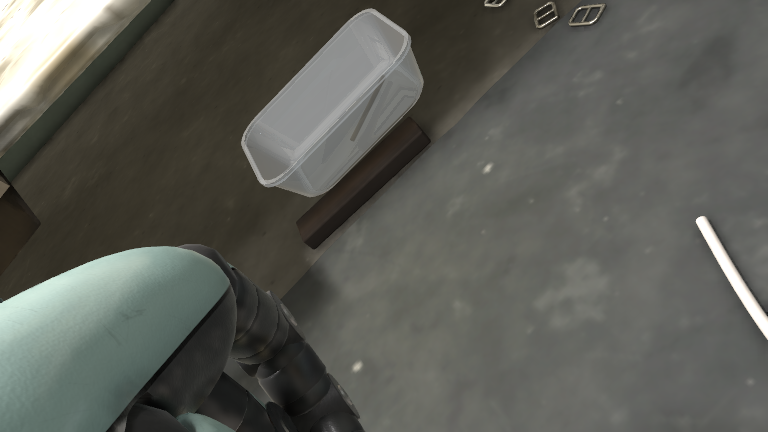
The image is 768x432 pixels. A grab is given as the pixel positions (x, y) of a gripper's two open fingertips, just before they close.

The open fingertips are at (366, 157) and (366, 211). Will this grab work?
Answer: Yes

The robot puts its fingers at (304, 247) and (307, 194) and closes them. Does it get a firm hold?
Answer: No

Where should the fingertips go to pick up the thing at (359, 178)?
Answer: [[384, 133], [402, 185]]

